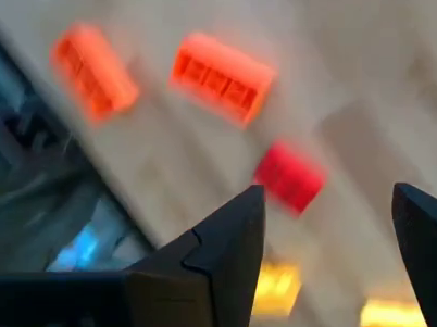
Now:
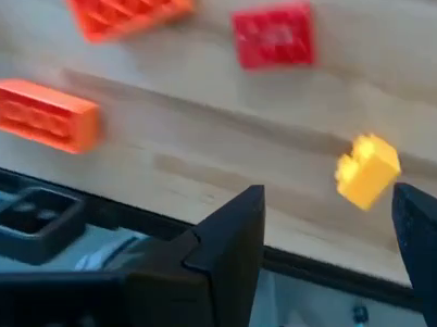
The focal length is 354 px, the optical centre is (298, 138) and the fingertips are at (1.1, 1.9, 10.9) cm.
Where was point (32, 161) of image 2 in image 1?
[55, 82]
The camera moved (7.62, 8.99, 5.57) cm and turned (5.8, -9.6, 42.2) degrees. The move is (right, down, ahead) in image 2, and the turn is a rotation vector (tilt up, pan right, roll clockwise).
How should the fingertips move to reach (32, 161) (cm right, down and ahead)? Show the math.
In image 1: (55, 82)
Lens distortion: small
Without the rotation = (55, 82) rotated by (-5.8, 9.6, -42.2) degrees = (162, 262)
Parallax in x = 162 - 32 = 130 px
Pixels from centre = 162 - 298 = -136 px
Depth = (focal length * move right - pixels from centre * move ahead) / parallax = (354 * 7.62 - (-136) * 5.57) / 130 = (2697.48 - (-757.52)) / 130 = 3455 / 130 = 26.6 cm
Right of the camera: about -20.3 cm
Down from the camera: about 1.7 cm
From the fingertips = (right, down, depth) - fingertips = (-20.3, 1.7, 26.6) - (1.1, 1.9, 10.9) = (-21.4, -0.2, 15.7) cm
Between the fingers? no
